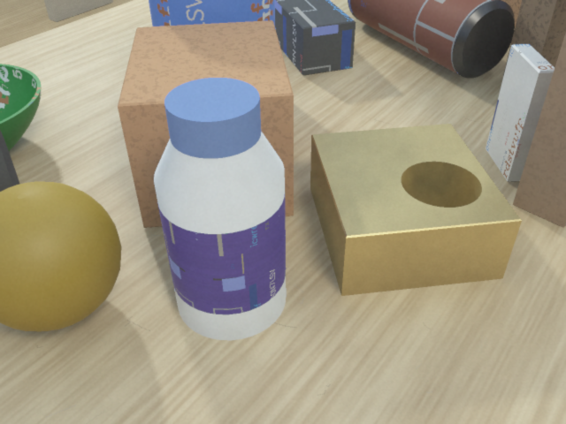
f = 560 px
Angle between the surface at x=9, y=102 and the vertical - 41°
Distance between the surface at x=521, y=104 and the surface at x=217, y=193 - 7 in
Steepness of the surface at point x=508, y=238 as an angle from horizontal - 90°
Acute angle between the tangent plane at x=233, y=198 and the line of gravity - 28°
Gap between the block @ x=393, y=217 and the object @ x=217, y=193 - 1 in
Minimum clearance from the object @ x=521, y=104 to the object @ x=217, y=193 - 5 in
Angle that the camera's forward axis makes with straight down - 51°
